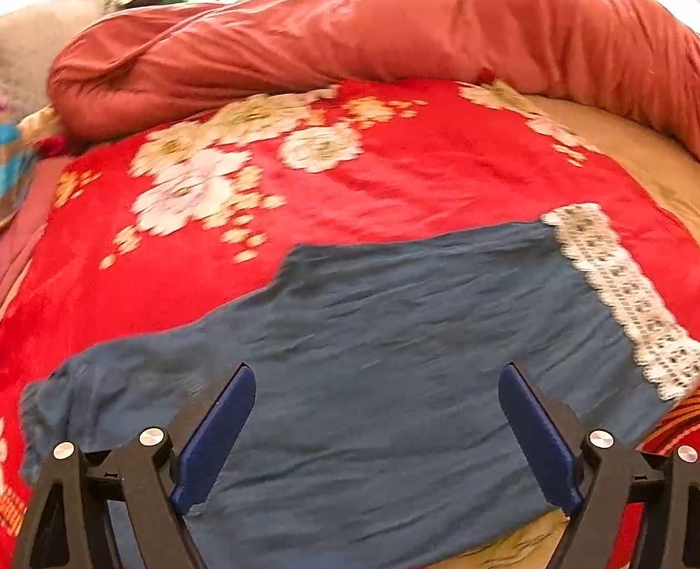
Q1. Answer this for the image: the red flowered blanket at (403, 173) closer to the camera than the spot at (450, 266)? Reply YES or NO.
A1. NO.

Q2. Which is further off, the spot at (419, 160) or the spot at (177, 342)?
A2. The spot at (419, 160) is the farther one.

Q3. What distance is there between the spot at (332, 82) and the spot at (656, 159)?
A3. ~593 mm

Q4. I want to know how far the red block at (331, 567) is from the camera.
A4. The camera can't see the red block from here.

